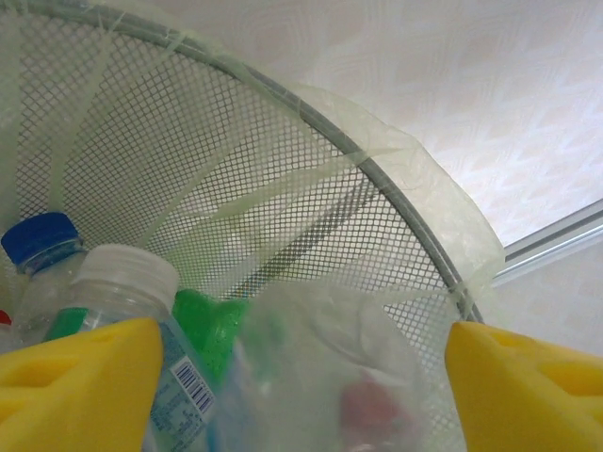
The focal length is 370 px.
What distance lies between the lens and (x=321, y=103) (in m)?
0.182

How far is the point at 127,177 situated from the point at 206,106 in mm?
60

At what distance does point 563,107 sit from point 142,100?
346 millimetres

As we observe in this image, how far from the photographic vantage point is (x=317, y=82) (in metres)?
0.264

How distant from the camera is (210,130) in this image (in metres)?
0.181

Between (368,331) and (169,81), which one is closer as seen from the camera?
(169,81)

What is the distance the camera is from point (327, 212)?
204 mm

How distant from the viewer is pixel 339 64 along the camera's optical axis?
10.00 inches

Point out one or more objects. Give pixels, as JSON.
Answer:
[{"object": "blurred clear bottle", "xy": [321, 377]}]

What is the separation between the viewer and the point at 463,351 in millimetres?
86

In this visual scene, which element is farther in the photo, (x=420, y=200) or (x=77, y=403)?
(x=420, y=200)

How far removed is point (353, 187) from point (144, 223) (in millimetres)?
132

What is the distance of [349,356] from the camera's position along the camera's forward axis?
0.657 feet

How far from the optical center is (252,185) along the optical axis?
0.675ft

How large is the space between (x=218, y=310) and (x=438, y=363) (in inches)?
5.18

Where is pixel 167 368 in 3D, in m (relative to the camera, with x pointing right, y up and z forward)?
(-0.063, -0.068, 0.173)

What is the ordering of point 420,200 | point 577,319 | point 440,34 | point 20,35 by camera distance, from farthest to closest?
point 577,319 > point 440,34 > point 420,200 > point 20,35

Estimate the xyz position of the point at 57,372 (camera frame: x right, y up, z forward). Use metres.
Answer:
(-0.048, -0.029, 0.072)
